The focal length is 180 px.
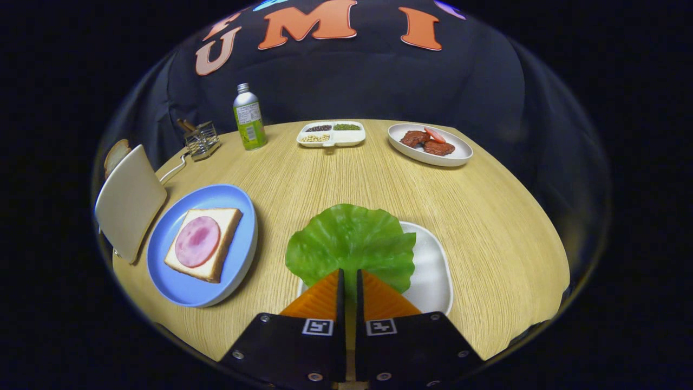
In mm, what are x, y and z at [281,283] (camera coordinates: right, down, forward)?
(-69, 93, 151)

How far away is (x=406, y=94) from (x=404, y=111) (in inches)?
3.19

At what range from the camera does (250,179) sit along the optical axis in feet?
0.944

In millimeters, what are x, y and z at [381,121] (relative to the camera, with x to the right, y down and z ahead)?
(104, -312, 537)

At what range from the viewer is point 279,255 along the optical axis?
17.6 centimetres

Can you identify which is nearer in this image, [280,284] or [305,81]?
[280,284]

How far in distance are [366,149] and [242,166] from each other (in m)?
0.273

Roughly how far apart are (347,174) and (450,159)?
19.7 centimetres

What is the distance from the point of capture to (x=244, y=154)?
368 mm

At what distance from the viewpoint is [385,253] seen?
15.3 cm

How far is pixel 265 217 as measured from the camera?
8.59 inches

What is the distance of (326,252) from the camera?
15.3 centimetres

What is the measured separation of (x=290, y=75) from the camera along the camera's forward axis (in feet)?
1.475

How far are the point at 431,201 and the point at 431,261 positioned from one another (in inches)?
4.61

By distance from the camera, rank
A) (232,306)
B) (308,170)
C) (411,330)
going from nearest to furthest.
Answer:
1. (411,330)
2. (232,306)
3. (308,170)

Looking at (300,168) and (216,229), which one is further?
(300,168)

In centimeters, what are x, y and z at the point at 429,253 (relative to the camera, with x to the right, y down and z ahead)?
(8.3, 6.2, 16.9)

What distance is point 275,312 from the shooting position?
0.409ft

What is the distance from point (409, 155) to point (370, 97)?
380mm

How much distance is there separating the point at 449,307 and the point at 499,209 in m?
0.229

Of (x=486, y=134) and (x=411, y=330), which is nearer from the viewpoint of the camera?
(x=411, y=330)

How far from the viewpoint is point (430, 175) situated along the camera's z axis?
0.981 ft

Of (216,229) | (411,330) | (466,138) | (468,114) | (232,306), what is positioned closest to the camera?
(411,330)
